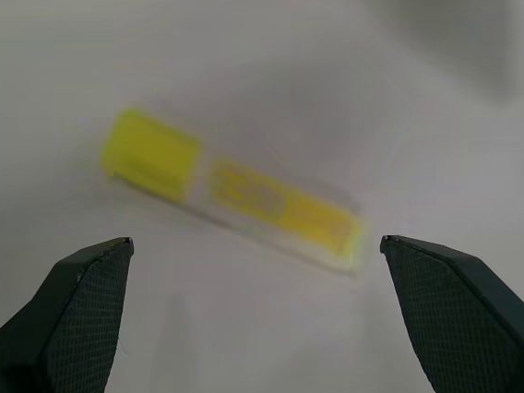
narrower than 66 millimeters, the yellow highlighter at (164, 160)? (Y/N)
Y

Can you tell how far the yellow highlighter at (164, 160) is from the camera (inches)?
Looks like 5.8 inches.

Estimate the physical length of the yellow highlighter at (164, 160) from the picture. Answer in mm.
Roughly 117 millimeters at its longest.

